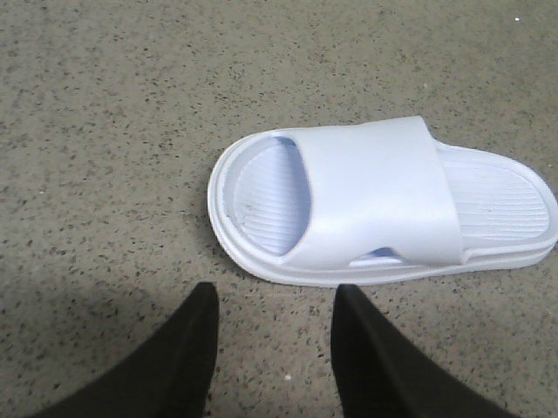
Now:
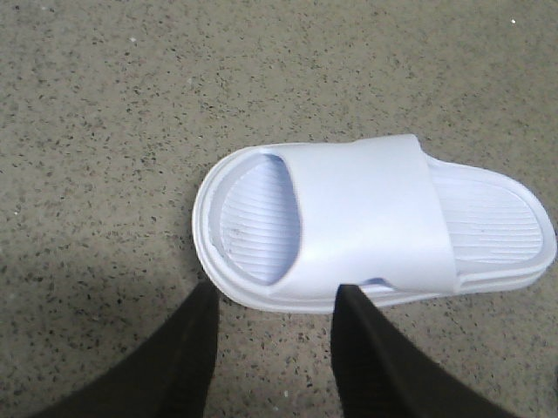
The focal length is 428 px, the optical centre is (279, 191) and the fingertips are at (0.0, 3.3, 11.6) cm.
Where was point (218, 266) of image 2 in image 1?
[232, 237]
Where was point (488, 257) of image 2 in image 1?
[495, 234]
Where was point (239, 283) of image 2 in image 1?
[252, 252]
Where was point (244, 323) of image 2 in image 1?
[257, 296]
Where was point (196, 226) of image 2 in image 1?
[211, 202]
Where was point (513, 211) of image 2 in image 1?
[519, 192]
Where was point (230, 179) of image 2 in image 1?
[244, 159]
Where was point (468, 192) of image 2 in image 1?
[475, 174]
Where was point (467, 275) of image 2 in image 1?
[474, 250]
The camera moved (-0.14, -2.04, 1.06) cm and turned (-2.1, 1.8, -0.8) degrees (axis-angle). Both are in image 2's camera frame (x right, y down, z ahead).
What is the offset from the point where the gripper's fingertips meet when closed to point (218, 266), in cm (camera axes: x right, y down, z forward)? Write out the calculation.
In image 1: (232, 237)
Lens distortion: small
Corrected for the turn = (232, 237) rotated by (2.1, -1.8, 0.8) degrees = (218, 221)
Parallax in y = 221 - 266 = -45 px
Pixels from centre = 221 - 191 = 30 px
Depth = (focal length · move down - pixels from centre · move ahead) / parallax = (428 · (-2.04) - 30 · 1.06) / (-45) = (-873.12 - 31.8) / (-45) = -904.92 / (-45) = 20.1 cm
Right of the camera = (x - centre x) · depth / focal length = (218 - 279) · 20.1 / 428 = -2.9 cm
Down from the camera = (y - centre y) · depth / focal length = (266 - 191) · 20.1 / 428 = 3.5 cm
From the fingertips = (right, down, depth) - fingertips = (-2.9, 3.5, 20.1) - (0.0, 3.3, 11.6) = (-2.9, 0.2, 8.5) cm
Is that point where the fingertips would close? no
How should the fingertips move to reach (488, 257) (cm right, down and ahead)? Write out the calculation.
In image 1: (495, 234)
Lens distortion: small
Corrected for the turn = (495, 234) rotated by (2.1, -1.8, 0.8) degrees = (477, 221)
Parallax in y = 221 - 257 = -36 px
Pixels from centre = 221 - 191 = 30 px
Depth = (focal length · move down - pixels from centre · move ahead) / parallax = (428 · (-2.04) - 30 · 1.06) / (-36) = (-873.12 - 31.8) / (-36) = -904.92 / (-36) = 25.1 cm
Right of the camera ≈ 12.1 cm
Down from the camera ≈ 3.8 cm
From the fingertips = (right, down, depth) - fingertips = (12.1, 3.8, 25.1) - (0.0, 3.3, 11.6) = (12.1, 0.5, 13.5) cm
Is that point where the fingertips would close? no
